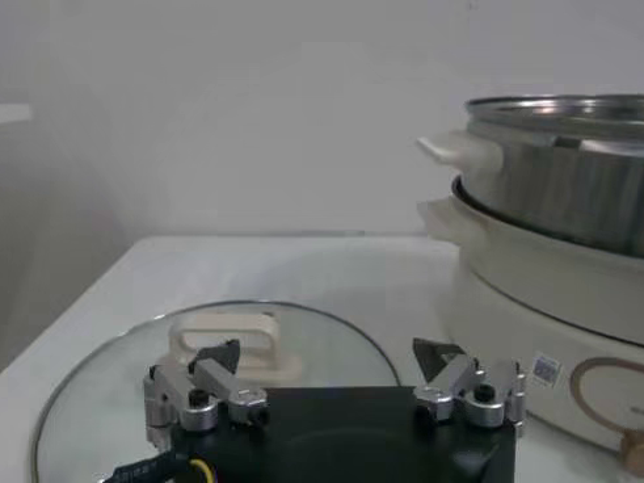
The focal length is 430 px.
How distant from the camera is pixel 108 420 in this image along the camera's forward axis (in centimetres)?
32.8

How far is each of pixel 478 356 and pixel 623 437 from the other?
10.8cm

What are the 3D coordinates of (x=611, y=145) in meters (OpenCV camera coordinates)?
(0.158, -0.052, 0.239)

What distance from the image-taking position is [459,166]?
311 mm

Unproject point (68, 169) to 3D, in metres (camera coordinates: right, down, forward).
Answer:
(-0.399, -0.113, 0.661)

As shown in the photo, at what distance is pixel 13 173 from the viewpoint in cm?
66.2

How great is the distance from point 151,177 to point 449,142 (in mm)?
496

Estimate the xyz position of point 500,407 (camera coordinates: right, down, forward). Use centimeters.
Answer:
(6.2, 5.8, 15.1)

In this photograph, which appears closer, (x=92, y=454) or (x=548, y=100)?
(x=92, y=454)

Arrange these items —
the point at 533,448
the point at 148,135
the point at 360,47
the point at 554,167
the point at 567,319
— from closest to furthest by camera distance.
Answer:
the point at 554,167
the point at 567,319
the point at 533,448
the point at 360,47
the point at 148,135

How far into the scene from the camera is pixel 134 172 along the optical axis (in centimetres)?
66.3

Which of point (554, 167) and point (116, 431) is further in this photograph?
point (116, 431)

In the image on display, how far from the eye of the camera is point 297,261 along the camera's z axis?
603 millimetres

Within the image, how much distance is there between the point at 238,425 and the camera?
149 mm

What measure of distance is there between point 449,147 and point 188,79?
17.37 inches

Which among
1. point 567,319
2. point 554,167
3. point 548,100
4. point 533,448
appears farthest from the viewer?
point 548,100

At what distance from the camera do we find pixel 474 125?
1.102 ft

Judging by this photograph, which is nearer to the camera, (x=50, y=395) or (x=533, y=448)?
(x=533, y=448)

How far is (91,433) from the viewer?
31.5cm

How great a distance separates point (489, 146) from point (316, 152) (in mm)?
376

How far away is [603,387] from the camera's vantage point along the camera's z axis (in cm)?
28.1

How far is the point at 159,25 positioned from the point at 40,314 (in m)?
0.544

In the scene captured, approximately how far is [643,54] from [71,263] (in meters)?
0.925
